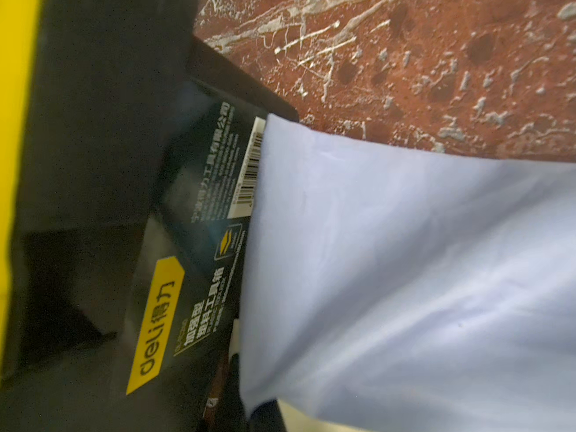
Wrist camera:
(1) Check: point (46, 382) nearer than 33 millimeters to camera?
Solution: no
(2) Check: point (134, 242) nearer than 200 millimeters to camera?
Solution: yes
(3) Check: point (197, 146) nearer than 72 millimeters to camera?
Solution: no
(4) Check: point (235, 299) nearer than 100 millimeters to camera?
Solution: no
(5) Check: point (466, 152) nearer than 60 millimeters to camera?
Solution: no
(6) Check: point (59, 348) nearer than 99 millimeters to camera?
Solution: yes
